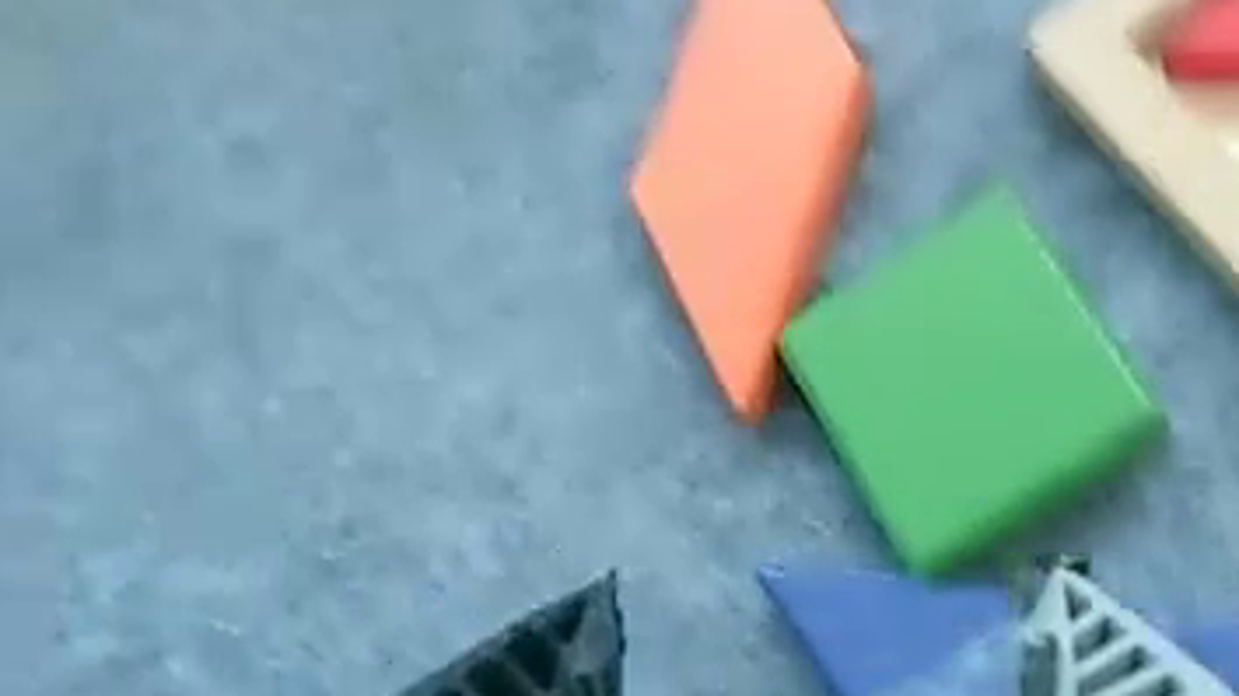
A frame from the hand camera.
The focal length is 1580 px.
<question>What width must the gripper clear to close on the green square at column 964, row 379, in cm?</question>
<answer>3.4</answer>
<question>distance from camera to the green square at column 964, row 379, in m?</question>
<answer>0.187</answer>
